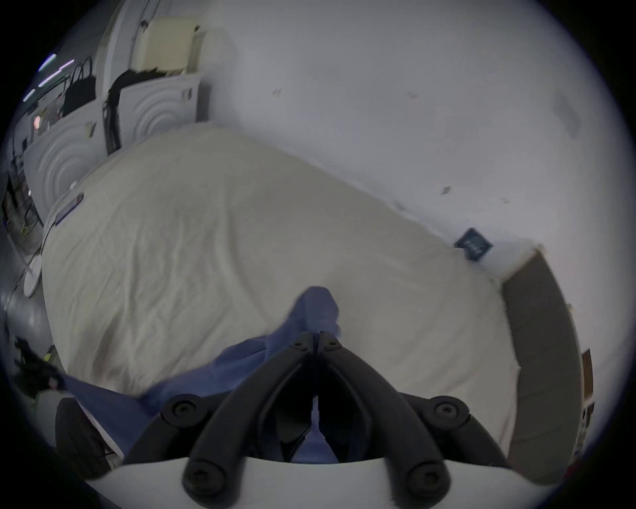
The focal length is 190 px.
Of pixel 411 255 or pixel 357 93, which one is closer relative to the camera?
pixel 411 255

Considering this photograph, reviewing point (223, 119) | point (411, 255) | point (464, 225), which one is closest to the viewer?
point (411, 255)

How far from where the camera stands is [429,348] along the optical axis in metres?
0.36

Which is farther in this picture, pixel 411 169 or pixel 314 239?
pixel 411 169

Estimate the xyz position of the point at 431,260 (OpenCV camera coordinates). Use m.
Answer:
(0.399, 0.019, 0.583)

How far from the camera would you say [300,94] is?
0.72 m

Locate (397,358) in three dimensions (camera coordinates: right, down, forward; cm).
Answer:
(16.5, 21.4, 33.1)

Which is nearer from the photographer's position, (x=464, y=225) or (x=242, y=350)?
(x=242, y=350)

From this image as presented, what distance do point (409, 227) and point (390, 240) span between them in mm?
178

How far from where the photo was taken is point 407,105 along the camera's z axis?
0.56 meters

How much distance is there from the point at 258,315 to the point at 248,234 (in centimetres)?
19.8

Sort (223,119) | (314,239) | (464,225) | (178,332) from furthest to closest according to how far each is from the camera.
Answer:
(223,119)
(464,225)
(314,239)
(178,332)

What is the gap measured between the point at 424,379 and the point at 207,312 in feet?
1.51

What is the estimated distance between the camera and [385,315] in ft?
1.28

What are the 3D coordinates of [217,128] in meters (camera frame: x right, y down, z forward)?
(-0.580, -0.727, 0.823)

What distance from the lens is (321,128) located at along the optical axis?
79.6 centimetres

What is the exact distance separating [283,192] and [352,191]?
29.5 cm

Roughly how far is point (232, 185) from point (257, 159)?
0.23 m

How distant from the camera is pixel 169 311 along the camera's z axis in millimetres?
261

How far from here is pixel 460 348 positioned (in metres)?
0.37

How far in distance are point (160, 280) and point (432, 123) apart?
1.03 metres

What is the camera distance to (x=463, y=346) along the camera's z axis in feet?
1.24

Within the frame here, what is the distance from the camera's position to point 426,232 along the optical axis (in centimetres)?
70.3
